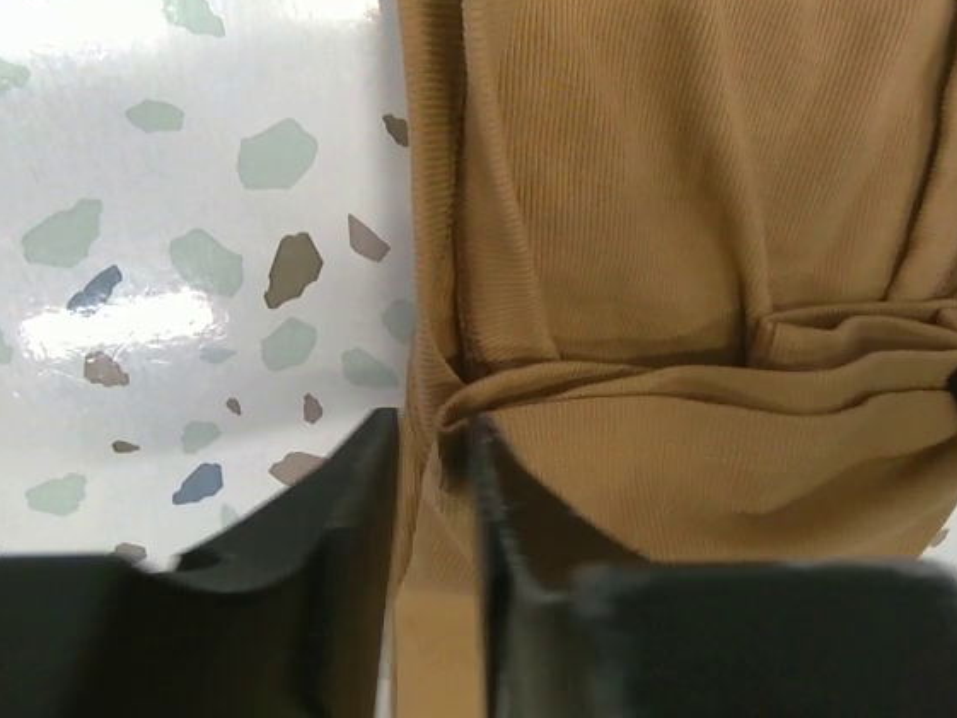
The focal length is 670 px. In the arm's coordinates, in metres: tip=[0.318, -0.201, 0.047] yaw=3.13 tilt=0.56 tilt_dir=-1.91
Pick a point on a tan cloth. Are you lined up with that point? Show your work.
Tan cloth: at (707, 125)
Going straight down, the gripper lands at: (424, 400)
Offset right in the image ≈ 0.070 m
Offset up in the image ≈ 0.064 m
Image right, in the arm's axes = (cos(yaw), sin(yaw)) = (cos(3.13), sin(3.13)) = (-1.000, 0.012)
Image up, in the arm's axes = (-sin(yaw), cos(yaw)) = (-0.012, -1.000)
Move = offset right × image right + offset up × image up = 0.070 × (-1.000, 0.012) + 0.064 × (-0.012, -1.000) = (-0.071, -0.063) m
Goal = tip + move = (0.318, -0.201) + (-0.071, -0.063) = (0.247, -0.264) m
Length of the move = √((-0.071)² + (-0.063)²) = 0.095 m
Lined up (within 0.02 m)? 0.095 ≥ 0.02, so no
